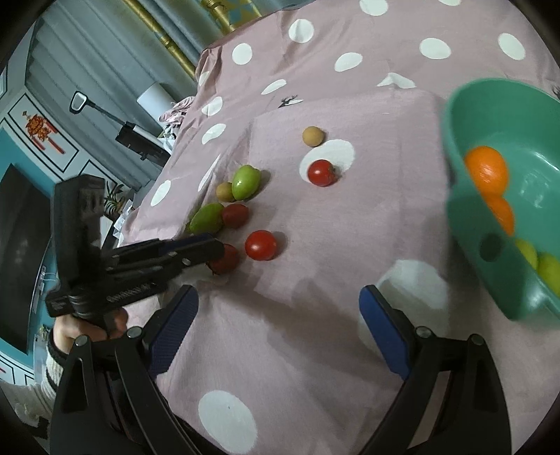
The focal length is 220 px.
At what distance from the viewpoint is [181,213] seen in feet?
1.064

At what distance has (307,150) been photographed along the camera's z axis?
261 millimetres

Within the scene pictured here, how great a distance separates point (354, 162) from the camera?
20.8cm

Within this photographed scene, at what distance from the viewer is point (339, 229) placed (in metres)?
0.177

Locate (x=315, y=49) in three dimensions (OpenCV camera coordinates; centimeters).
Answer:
(8.4, -43.6, 38.4)

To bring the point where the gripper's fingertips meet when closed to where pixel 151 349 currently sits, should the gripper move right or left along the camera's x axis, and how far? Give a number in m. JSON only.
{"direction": "left", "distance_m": 0.050}

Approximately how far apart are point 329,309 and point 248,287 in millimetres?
82

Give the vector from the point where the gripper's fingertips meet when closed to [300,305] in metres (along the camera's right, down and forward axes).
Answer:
(0.014, 0.024, 0.031)

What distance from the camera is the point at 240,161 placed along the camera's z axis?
0.302 m

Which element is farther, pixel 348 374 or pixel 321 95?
pixel 321 95

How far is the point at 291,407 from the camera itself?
4.24 inches

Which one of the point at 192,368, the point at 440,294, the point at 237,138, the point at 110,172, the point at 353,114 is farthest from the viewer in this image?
the point at 110,172

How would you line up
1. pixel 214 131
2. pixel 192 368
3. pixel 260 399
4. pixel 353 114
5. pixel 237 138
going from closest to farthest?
pixel 260 399 < pixel 192 368 < pixel 353 114 < pixel 237 138 < pixel 214 131

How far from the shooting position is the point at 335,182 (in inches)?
8.28

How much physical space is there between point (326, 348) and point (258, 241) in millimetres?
112

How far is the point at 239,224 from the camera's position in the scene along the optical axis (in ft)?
0.789

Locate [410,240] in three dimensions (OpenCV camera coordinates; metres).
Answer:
(0.084, 0.008, 0.122)

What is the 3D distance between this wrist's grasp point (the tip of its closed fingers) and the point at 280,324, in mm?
25

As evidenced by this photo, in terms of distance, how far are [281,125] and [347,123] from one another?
4.01 inches

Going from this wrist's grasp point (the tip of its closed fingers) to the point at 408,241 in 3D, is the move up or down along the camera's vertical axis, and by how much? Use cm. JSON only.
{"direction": "up", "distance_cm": 2.8}

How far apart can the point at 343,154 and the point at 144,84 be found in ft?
4.741

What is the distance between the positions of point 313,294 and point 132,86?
5.361ft

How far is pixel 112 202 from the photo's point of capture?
1799mm

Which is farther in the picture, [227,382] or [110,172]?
[110,172]

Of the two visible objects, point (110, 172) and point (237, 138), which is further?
point (110, 172)

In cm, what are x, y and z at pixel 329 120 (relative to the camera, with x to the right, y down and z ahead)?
(6.3, -14.2, 25.2)

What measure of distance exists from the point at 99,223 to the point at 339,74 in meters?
0.464
